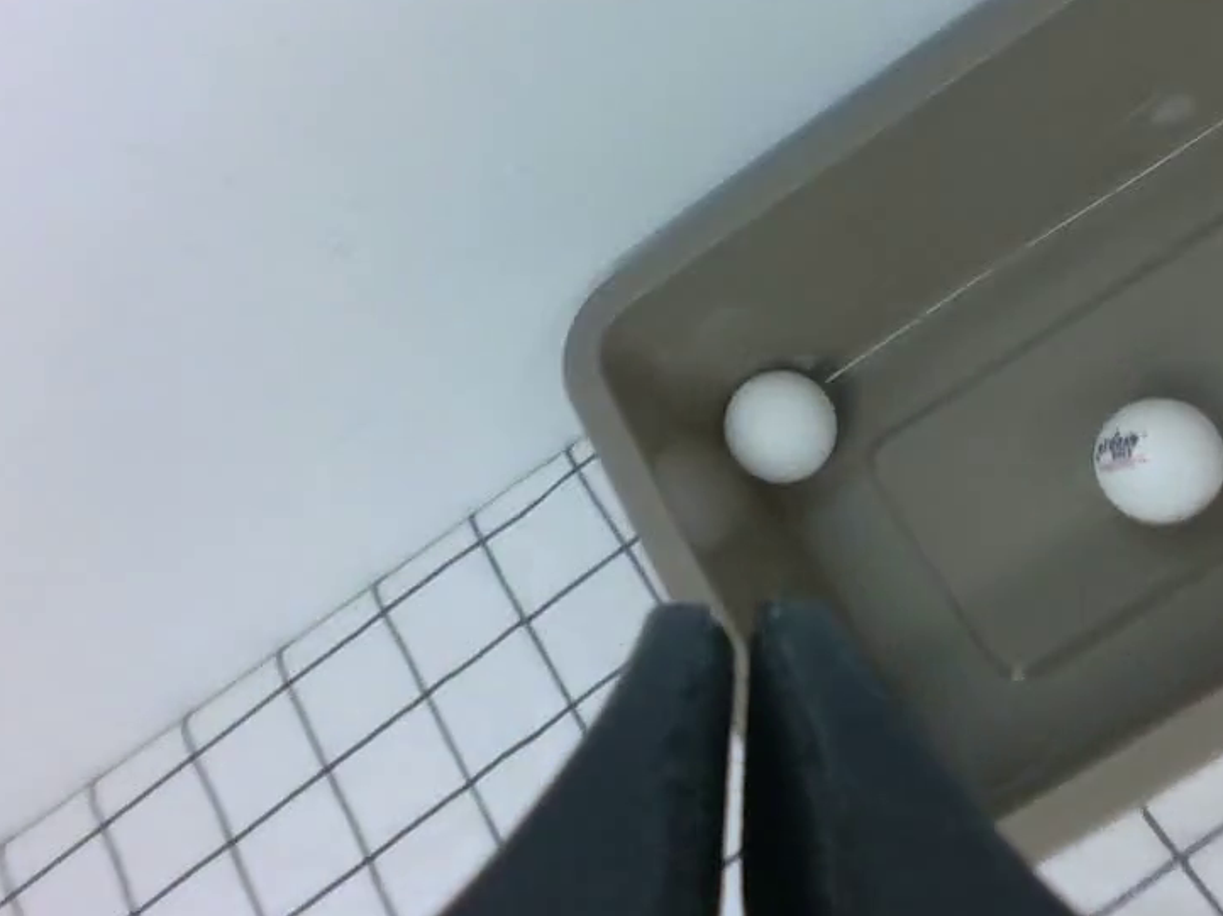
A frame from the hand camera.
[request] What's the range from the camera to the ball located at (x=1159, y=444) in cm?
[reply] 46.8
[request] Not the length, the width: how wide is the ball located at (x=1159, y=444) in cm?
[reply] 3.9
